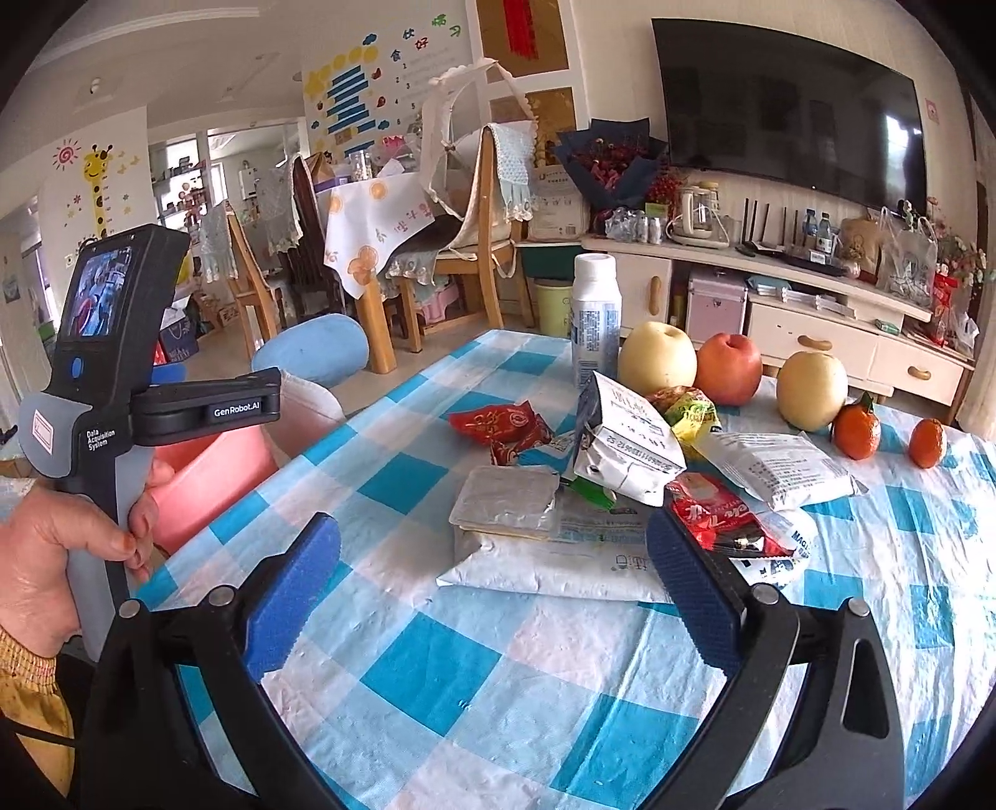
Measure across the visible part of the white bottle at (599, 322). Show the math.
True size ≈ 4.8 cm
Endpoints: (570, 321), (620, 323)
Size in the image = √((620 - 570)² + (323 - 321)²) = 50 px
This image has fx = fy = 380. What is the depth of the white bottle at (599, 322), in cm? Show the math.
Depth = focal length × true size / size in the image = 380 × 4.8 / 50 = 36.5 cm
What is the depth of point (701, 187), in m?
1.129
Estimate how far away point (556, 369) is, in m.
0.433
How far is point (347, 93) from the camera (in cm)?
168.7
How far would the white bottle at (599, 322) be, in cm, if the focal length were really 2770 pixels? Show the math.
Depth = focal length × true size / size in the image = 2770 × 4.8 / 50 = 265.9 cm
